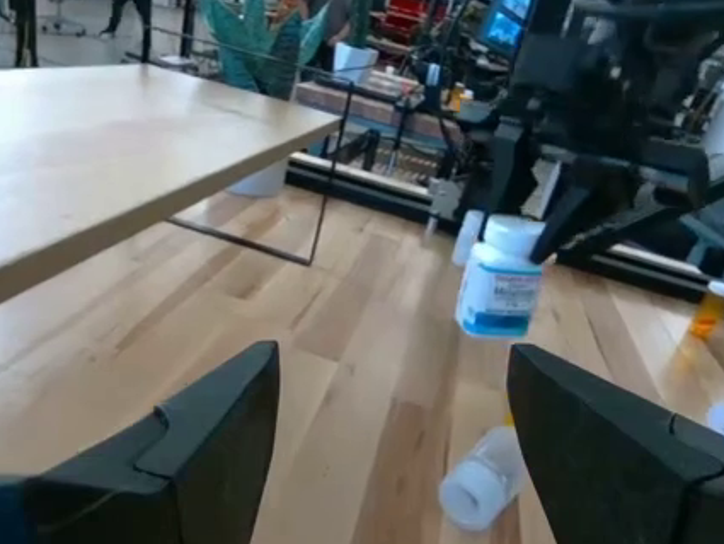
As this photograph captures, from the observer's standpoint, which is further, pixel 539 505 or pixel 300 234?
pixel 300 234

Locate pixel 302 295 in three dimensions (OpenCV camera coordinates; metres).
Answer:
(-0.053, 0.021, 0.491)

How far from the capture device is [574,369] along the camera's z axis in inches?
3.61

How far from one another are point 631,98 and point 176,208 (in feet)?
0.93

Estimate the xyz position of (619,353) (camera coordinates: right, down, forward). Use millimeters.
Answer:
(247, 79, 532)

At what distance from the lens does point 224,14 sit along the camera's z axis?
633 mm

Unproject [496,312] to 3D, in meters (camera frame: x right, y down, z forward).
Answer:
(0.092, 0.028, 0.380)

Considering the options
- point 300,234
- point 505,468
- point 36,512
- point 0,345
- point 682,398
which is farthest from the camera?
point 300,234

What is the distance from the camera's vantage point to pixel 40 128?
0.871ft

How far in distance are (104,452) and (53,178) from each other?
0.19 metres

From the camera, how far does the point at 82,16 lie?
422.5 cm

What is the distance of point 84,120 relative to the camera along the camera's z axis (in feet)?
0.98

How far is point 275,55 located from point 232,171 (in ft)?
1.30

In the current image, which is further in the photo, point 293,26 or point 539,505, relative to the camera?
point 293,26

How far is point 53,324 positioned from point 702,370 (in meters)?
0.57

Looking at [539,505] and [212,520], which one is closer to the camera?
[212,520]

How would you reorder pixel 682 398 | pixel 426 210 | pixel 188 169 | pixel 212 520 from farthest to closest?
pixel 426 210 → pixel 682 398 → pixel 188 169 → pixel 212 520

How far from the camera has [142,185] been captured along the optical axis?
23.1 cm

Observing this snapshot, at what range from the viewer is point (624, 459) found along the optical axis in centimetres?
7.0

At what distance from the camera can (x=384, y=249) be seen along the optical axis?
635mm

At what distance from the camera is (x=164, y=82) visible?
17.72 inches

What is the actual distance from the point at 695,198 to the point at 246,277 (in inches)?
13.87

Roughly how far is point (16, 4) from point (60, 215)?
199.68 inches
